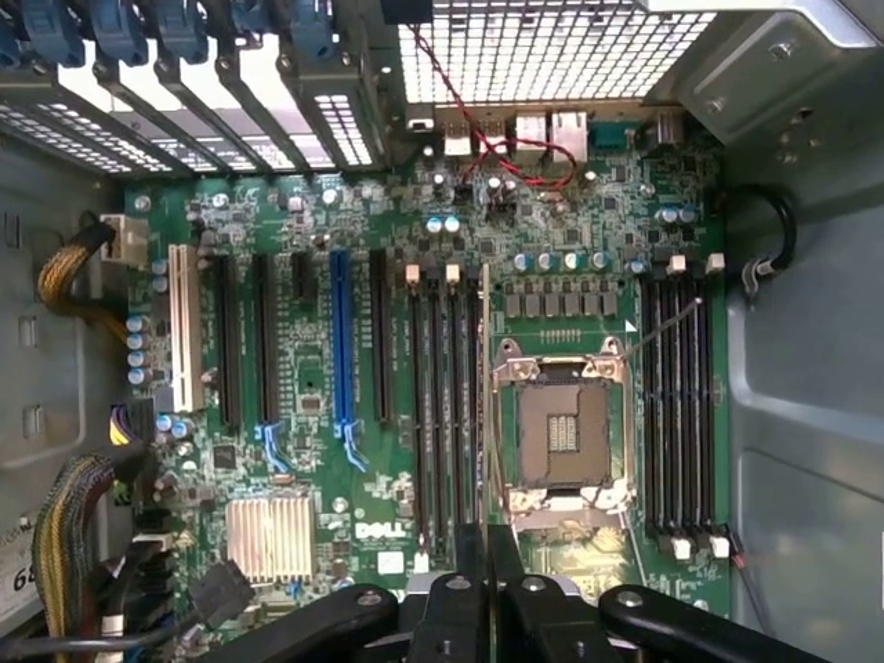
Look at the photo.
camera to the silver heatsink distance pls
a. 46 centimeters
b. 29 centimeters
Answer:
b
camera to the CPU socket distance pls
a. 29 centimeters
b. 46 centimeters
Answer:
a
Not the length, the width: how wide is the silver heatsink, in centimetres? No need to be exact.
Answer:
4 centimeters
